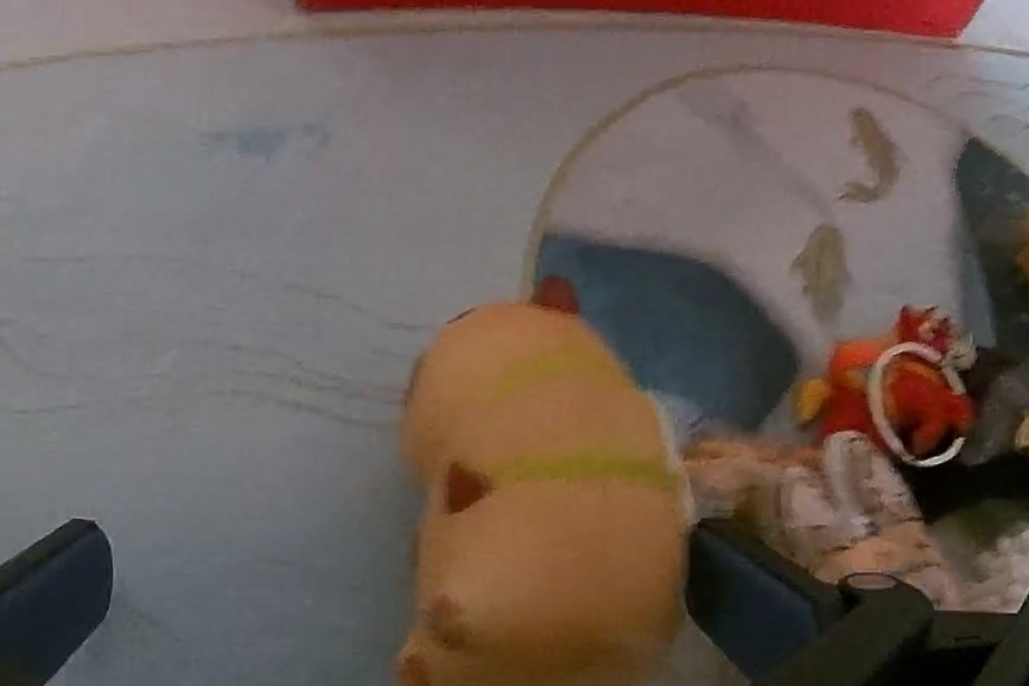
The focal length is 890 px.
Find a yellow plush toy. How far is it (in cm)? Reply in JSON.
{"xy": [550, 550], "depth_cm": 11.8}
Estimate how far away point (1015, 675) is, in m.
0.065
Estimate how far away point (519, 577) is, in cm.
11.7
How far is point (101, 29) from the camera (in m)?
0.245
